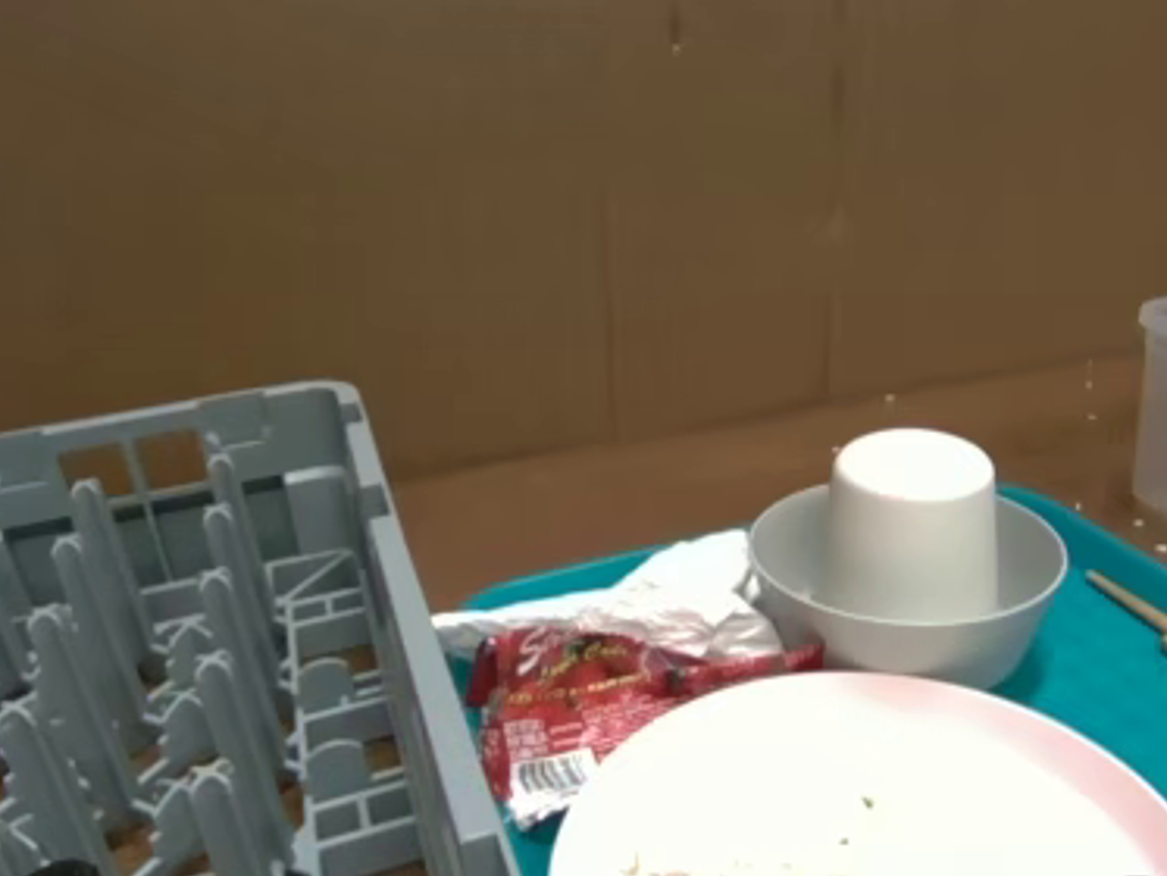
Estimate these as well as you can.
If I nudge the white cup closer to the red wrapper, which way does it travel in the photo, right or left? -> left
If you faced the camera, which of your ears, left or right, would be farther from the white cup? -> right
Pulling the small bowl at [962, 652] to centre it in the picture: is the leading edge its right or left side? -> left
